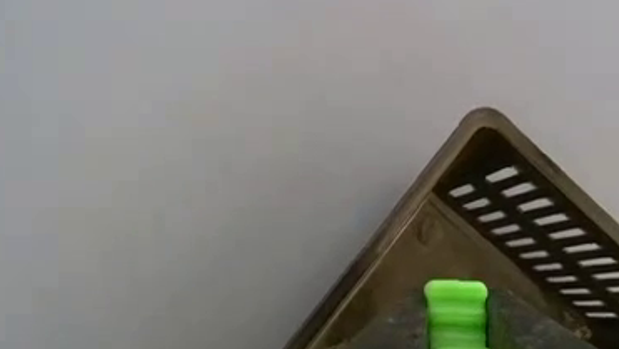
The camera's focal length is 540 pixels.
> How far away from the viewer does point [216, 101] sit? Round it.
about 18cm
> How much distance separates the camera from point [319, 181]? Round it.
about 18cm
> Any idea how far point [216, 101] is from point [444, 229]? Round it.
about 9cm
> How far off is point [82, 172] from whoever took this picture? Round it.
about 17cm
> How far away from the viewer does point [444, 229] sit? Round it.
about 18cm
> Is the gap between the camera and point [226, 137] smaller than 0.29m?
yes
